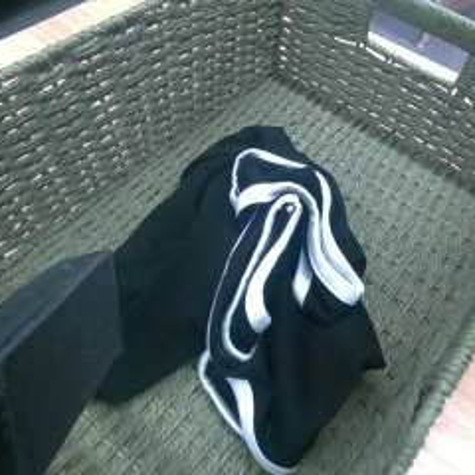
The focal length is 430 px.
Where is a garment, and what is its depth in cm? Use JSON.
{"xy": [246, 244], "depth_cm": 23.3}
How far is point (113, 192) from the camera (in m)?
0.33
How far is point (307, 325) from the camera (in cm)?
24.8
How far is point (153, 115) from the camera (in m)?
0.32
